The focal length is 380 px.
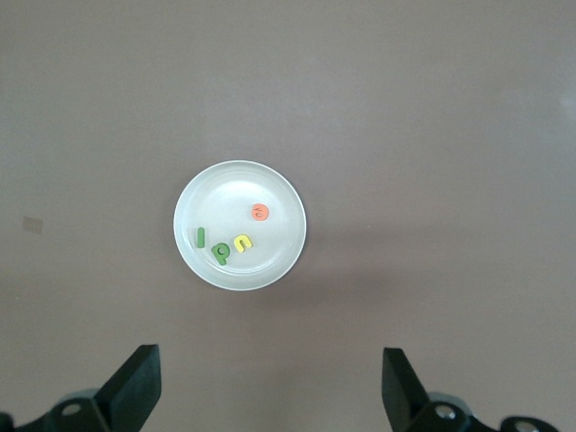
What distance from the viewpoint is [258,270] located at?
0.595 meters

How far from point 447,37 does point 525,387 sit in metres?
0.581

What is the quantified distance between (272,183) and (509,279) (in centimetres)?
41.1

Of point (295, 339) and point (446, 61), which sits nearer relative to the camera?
point (446, 61)

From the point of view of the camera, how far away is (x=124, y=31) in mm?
557

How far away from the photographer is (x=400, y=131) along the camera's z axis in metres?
0.569

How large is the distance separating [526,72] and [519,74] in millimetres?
11

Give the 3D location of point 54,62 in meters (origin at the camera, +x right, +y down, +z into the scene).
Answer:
(-0.345, -0.228, 0.566)

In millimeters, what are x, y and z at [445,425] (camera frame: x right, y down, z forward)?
(41, 55, 97)

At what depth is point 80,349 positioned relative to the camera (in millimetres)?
628

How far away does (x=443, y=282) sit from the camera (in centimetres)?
59.8

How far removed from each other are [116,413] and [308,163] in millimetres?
491

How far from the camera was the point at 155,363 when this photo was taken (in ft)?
0.479

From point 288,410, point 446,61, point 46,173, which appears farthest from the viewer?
point 288,410

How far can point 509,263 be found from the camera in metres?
0.592

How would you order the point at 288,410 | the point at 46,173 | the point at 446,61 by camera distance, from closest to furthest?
the point at 446,61 → the point at 46,173 → the point at 288,410

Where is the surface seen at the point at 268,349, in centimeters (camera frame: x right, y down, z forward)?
(-3.2, 21.9, 62.0)

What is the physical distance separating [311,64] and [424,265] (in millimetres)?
355

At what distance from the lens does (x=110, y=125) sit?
577mm

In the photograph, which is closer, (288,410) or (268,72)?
(268,72)

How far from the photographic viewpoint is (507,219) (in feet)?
1.911

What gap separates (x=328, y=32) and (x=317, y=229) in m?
0.293

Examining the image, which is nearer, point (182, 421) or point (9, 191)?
point (9, 191)
